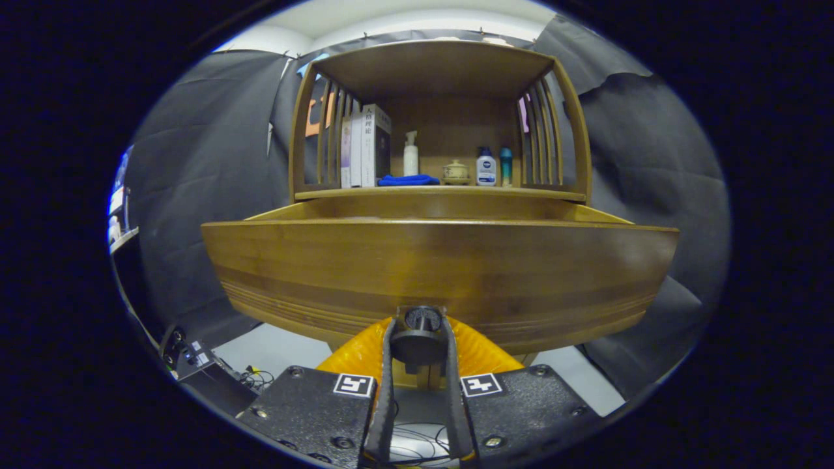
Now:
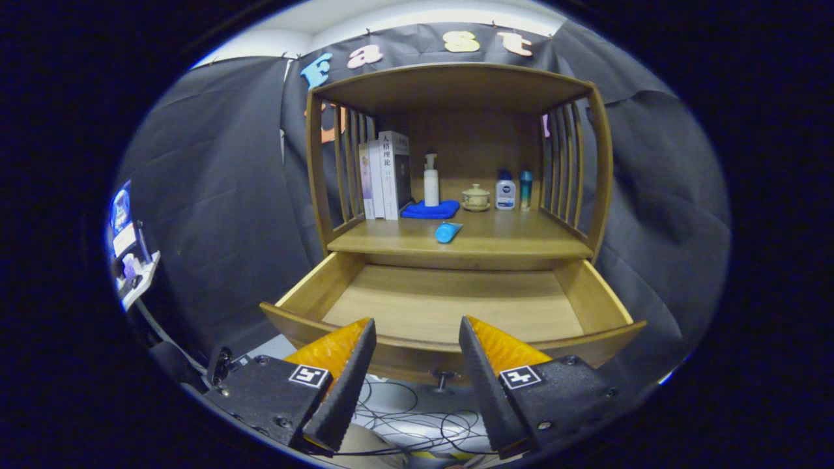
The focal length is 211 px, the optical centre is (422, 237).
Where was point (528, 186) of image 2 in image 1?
[508, 163]
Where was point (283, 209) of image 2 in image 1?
[262, 201]
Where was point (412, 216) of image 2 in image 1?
[390, 183]
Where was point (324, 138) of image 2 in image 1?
[309, 131]
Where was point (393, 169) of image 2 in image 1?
[374, 138]
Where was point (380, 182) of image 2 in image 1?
[359, 150]
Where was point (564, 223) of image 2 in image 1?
[548, 185]
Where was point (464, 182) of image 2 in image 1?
[444, 159]
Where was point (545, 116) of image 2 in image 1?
[520, 99]
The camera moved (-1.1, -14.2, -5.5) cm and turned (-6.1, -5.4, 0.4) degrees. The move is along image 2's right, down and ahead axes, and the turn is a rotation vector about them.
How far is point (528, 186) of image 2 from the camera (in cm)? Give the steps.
Same point in image 1: (508, 163)
Lens distortion: too large to triangulate
Depth by eye ≈ 56.8 cm
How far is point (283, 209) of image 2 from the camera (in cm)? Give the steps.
Same point in image 1: (262, 201)
Lens distortion: too large to triangulate
Depth by eye ≈ 102.5 cm
